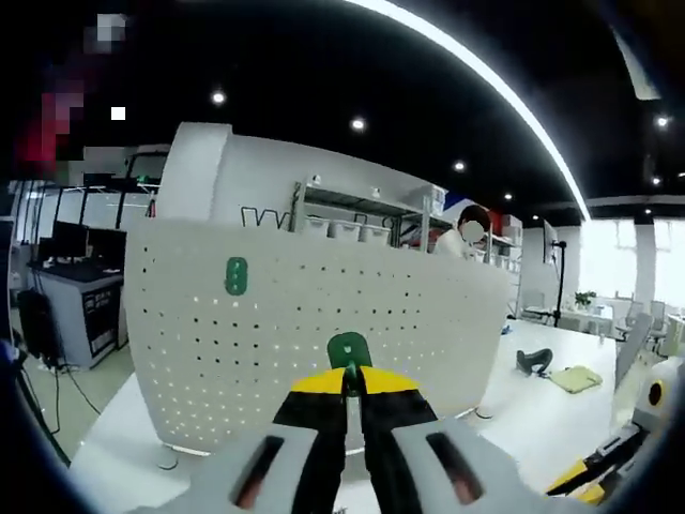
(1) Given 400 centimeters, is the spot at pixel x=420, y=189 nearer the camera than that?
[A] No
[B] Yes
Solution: B
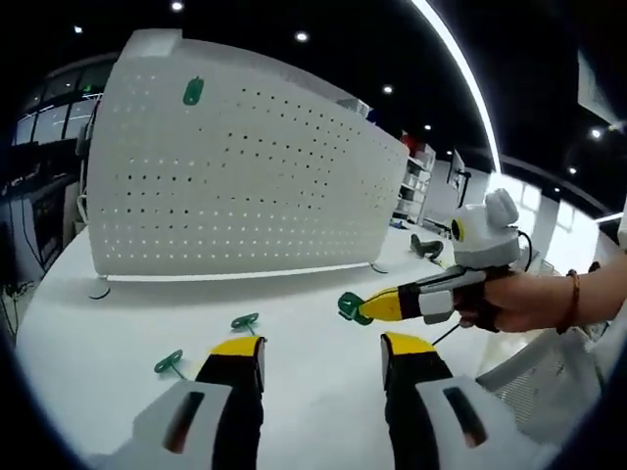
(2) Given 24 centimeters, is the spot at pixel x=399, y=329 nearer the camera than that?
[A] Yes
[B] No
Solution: B
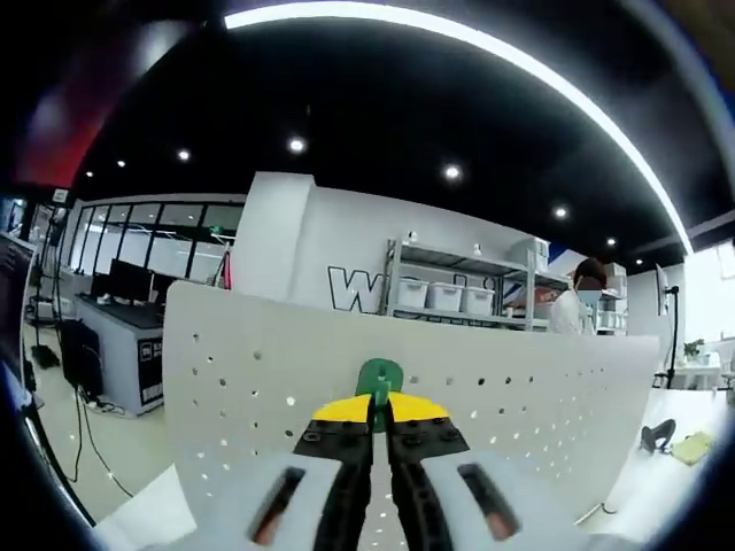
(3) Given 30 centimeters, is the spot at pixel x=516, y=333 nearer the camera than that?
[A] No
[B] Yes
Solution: B
